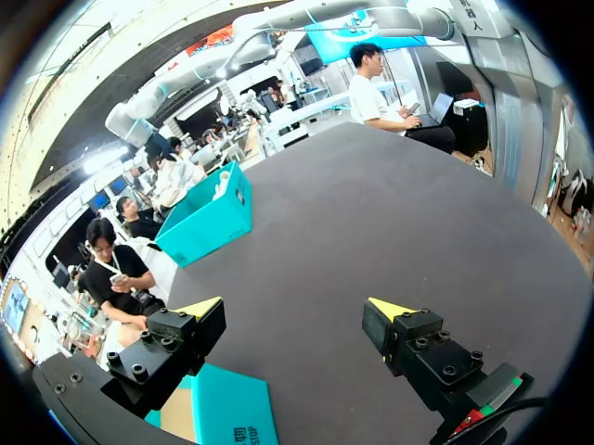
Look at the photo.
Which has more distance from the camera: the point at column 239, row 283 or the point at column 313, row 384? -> The point at column 239, row 283
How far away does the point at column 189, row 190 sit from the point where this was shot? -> 80.3cm
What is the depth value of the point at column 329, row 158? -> 70.7cm
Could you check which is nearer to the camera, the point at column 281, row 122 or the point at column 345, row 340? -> The point at column 345, row 340
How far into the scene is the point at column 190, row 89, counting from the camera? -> 443.6cm
